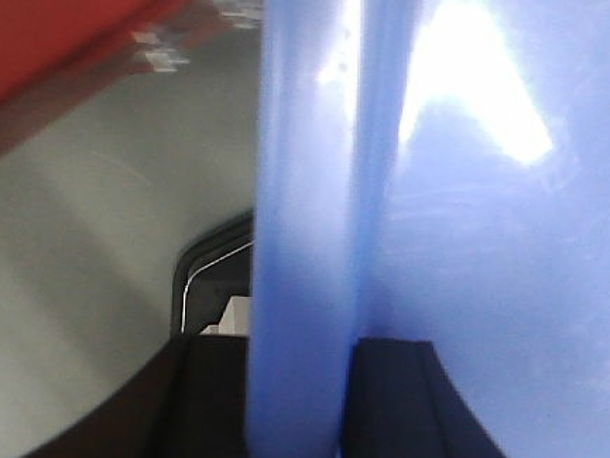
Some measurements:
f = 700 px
Prompt: Depth estimate for pixel <542, 249>, please.
Response: 12.6 cm

Prompt: Let me know the depth of pixel <396, 184>.
Response: 12.2 cm

Prompt: Estimate the camera's range to pixel <420, 368>.
Response: 10.0 cm

Prompt: I'd like the distance from the camera to pixel <494, 303>.
Response: 12.9 cm

Prompt: depth check: pixel <181, 137> beyond pixel <130, 453>?
Response: yes

